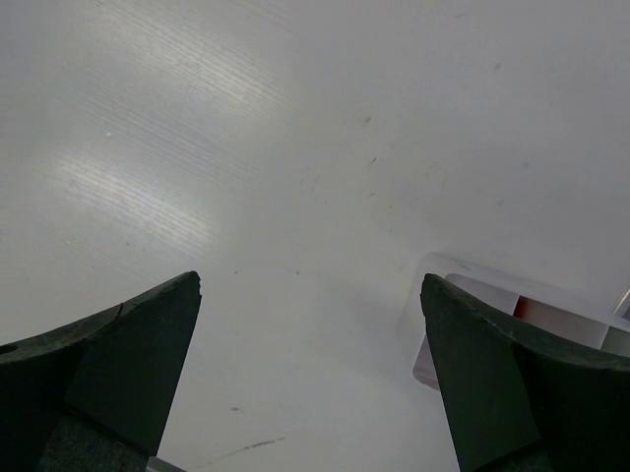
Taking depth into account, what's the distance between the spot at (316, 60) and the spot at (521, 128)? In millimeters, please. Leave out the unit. 188
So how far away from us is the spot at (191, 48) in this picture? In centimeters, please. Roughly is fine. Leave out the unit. 33
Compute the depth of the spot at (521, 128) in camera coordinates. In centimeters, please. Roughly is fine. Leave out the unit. 34
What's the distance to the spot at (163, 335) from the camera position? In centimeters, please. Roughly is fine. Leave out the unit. 12
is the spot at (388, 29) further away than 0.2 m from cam Yes.
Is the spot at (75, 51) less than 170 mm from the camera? No.
